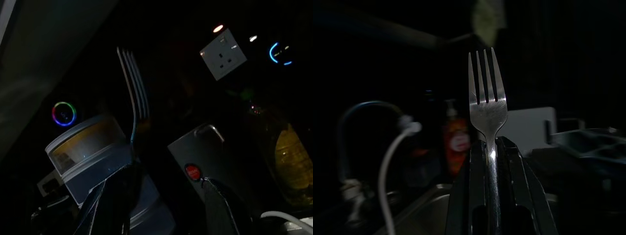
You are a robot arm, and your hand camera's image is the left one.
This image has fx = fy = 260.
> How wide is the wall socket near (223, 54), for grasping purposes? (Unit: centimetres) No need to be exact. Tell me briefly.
From the image, the width of the wall socket near (223, 54) is estimated at 8 cm.
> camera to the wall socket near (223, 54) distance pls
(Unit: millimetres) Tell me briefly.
In camera coordinates, the wall socket near (223, 54) has a depth of 574 mm.
